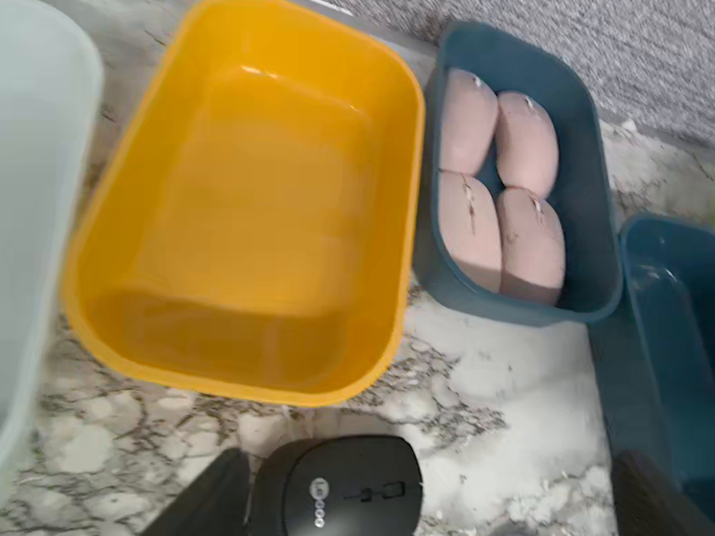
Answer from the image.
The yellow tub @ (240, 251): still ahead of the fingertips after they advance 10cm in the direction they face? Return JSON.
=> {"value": true}
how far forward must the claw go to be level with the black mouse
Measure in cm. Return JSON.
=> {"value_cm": 8.8}
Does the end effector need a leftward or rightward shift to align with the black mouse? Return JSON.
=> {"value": "left"}
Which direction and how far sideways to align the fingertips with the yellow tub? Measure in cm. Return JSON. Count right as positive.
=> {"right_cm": -11.5}
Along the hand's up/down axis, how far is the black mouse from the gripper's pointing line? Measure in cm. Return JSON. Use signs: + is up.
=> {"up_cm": -14.0}
